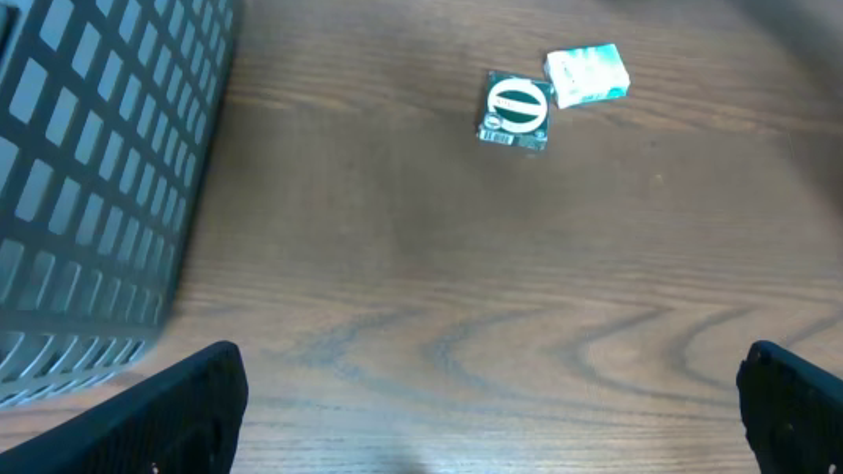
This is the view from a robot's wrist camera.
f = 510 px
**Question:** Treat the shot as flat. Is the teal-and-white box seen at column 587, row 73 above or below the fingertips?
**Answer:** Above

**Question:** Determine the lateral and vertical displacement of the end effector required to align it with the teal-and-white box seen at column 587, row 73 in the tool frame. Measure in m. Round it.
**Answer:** Right 0.09 m; down 0.04 m

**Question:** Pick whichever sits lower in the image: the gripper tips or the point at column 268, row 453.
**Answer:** The point at column 268, row 453

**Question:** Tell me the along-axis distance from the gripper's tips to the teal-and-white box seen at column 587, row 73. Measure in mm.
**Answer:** 422 mm

